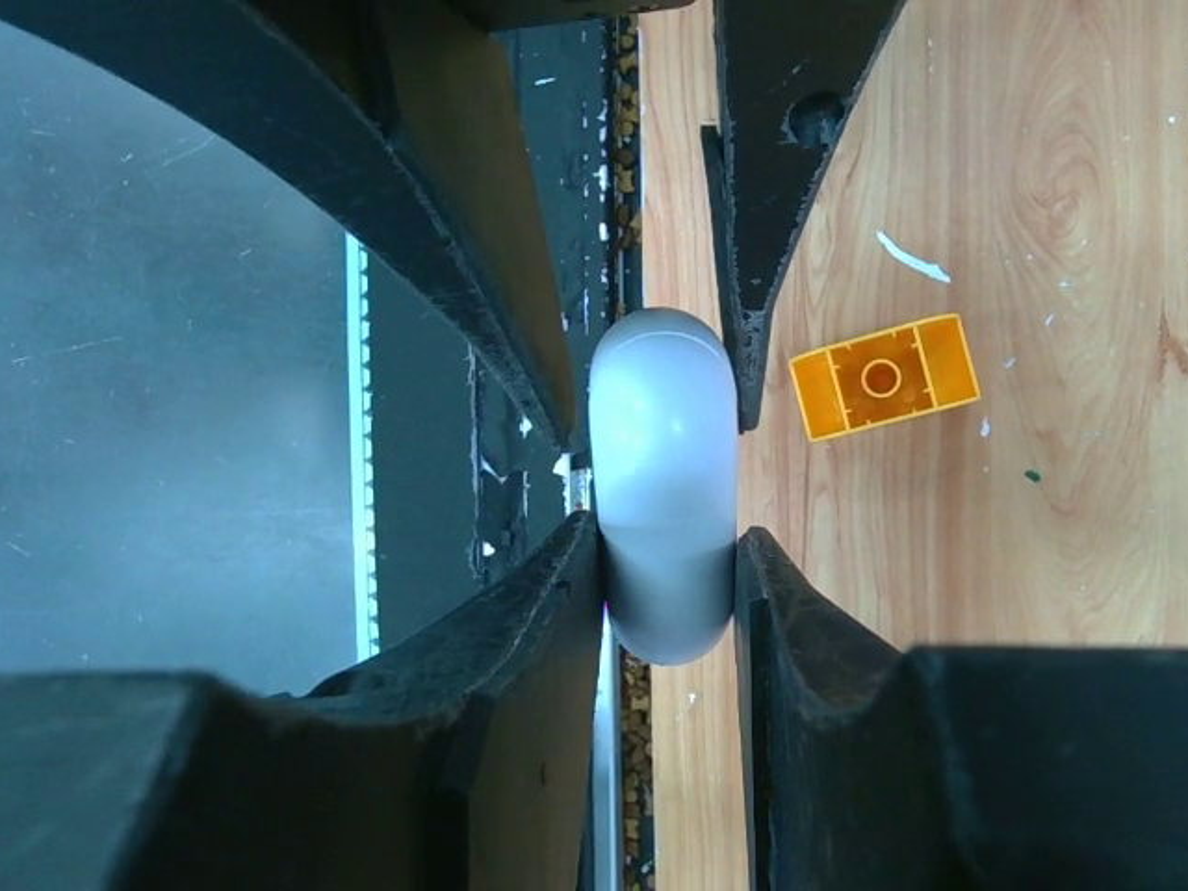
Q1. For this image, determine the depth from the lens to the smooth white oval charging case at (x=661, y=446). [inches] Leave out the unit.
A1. 4.7

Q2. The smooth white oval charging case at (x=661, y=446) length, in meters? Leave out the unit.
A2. 0.061

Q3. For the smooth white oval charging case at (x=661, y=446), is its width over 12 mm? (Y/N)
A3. Y

